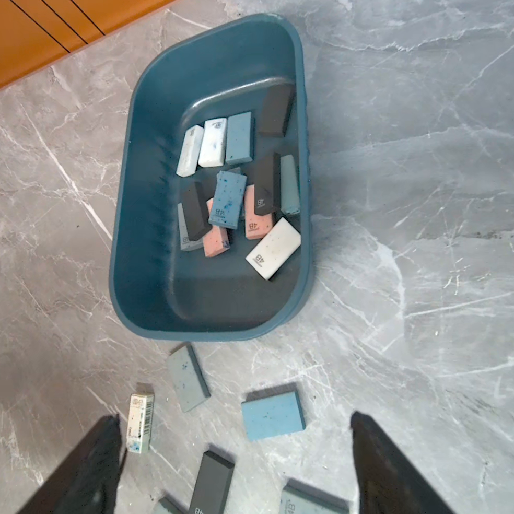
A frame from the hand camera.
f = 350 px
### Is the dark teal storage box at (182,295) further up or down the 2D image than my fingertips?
Up

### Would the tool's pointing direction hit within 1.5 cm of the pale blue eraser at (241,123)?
Nope

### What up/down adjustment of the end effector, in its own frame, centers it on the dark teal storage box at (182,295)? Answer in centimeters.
10.3 down

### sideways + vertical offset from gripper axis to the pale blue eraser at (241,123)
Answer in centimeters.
0.3 to the right, 2.8 up

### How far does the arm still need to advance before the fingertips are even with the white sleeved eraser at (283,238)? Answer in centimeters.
18.8

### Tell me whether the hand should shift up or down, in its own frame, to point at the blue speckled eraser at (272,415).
down

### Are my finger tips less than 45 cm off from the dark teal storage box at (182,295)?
Yep

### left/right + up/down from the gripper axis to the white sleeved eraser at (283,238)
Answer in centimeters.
3.6 to the right, 4.0 down

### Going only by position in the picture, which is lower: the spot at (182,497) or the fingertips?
The spot at (182,497)

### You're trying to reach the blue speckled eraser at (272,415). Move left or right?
right

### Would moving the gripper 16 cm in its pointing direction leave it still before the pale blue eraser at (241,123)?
Yep

